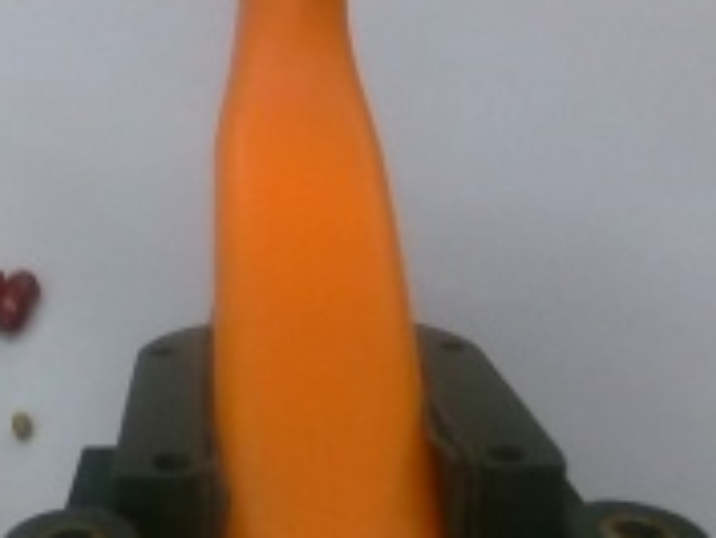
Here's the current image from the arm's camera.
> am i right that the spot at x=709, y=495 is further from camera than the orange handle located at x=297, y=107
Yep.
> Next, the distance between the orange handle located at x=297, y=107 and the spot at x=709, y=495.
127 millimeters.
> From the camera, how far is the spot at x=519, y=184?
223 millimeters.
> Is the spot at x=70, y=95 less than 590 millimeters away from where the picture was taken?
Yep.
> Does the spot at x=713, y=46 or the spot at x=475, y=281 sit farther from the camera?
The spot at x=713, y=46.
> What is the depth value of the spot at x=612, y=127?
238 millimeters.
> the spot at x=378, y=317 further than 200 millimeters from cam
Nope.
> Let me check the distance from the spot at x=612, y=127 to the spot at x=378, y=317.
177 millimeters.
